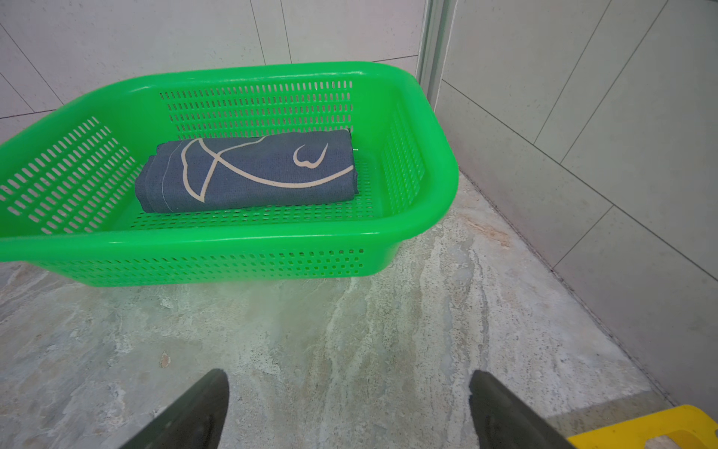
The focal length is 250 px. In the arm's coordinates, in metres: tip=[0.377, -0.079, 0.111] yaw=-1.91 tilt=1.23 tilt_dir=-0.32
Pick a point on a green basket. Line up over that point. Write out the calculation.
Green basket: at (217, 238)
Spot straight below the gripper: (361, 427)
Gap right in the image ≈ -0.085 m
Gap up in the image ≈ 0.077 m
Image right, in the arm's axes = (cos(yaw), sin(yaw)) = (cos(-1.91), sin(-1.91)) = (-0.333, -0.943)
Image up, in the arm's axes = (-sin(yaw), cos(yaw)) = (0.943, -0.333)
Move = gap right * image right + gap up * image up = -0.085 * (-0.333, -0.943) + 0.077 * (0.943, -0.333) = (0.101, 0.055) m
Target = tip + move = (0.377, -0.079) + (0.101, 0.055) = (0.478, -0.024) m
Length of the move = sqrt(0.101^2 + 0.055^2) = 0.115 m
Lined up already (within 0.02 m)? 0.115 >= 0.02, so no
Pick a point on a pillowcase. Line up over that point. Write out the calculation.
Pillowcase: at (248, 174)
Spot straight below the gripper: (361, 427)
Gap right in the image ≈ -0.116 m
Gap up in the image ≈ 0.204 m
Image right, in the arm's axes = (cos(yaw), sin(yaw)) = (cos(-1.91), sin(-1.91)) = (-0.333, -0.943)
Image up, in the arm's axes = (-sin(yaw), cos(yaw)) = (0.943, -0.333)
Move = gap right * image right + gap up * image up = -0.116 * (-0.333, -0.943) + 0.204 * (0.943, -0.333) = (0.231, 0.041) m
Target = tip + move = (0.377, -0.079) + (0.231, 0.041) = (0.608, -0.038) m
Length of the move = sqrt(0.231^2 + 0.041^2) = 0.235 m
Lined up already (within 0.02 m)? 0.235 >= 0.02, so no
